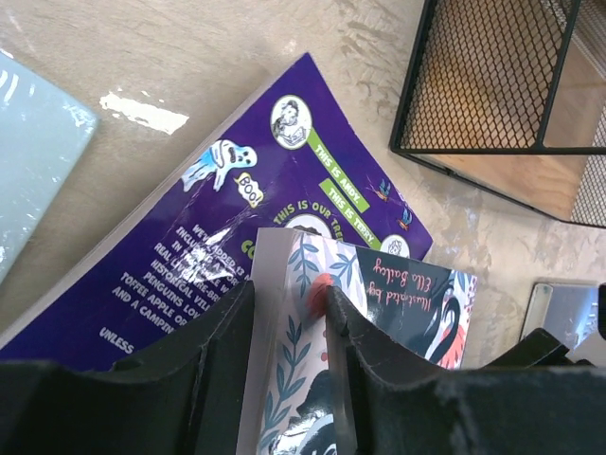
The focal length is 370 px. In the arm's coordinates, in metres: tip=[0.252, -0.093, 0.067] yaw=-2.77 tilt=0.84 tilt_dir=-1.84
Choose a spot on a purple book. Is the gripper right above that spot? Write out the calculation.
Purple book: at (285, 163)
Going straight down, the gripper lands at: (288, 291)
Offset right in the image ≈ 0.009 m
Offset up in the image ≈ 0.050 m
Image right, in the arm's axes = (cos(yaw), sin(yaw)) = (cos(-2.77), sin(-2.77)) = (-0.932, -0.363)
Image up, in the arm's axes = (-sin(yaw), cos(yaw)) = (0.363, -0.932)
Move = offset right × image right + offset up × image up = 0.009 × (-0.932, -0.363) + 0.050 × (0.363, -0.932) = (0.010, -0.050) m
Goal = tip + move = (0.252, -0.093) + (0.010, -0.050) = (0.262, -0.143) m
Length of the move = √(0.010² + (-0.050)²) = 0.051 m
Lined up (within 0.02 m)? 0.051 ≥ 0.02, so no
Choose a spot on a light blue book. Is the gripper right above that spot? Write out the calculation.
Light blue book: at (47, 128)
Going straight down, the gripper lands at: (288, 291)
Offset right in the image ≈ -0.073 m
Offset up in the image ≈ 0.063 m
Image right, in the arm's axes = (cos(yaw), sin(yaw)) = (cos(-2.77), sin(-2.77)) = (-0.932, -0.363)
Image up, in the arm's axes = (-sin(yaw), cos(yaw)) = (0.363, -0.932)
Move = offset right × image right + offset up × image up = -0.073 × (-0.932, -0.363) + 0.063 × (0.363, -0.932) = (0.091, -0.032) m
Goal = tip + move = (0.252, -0.093) + (0.091, -0.032) = (0.343, -0.125) m
Length of the move = √(0.091² + (-0.032)²) = 0.096 m
Lined up (within 0.02 m)? 0.096 ≥ 0.02, so no
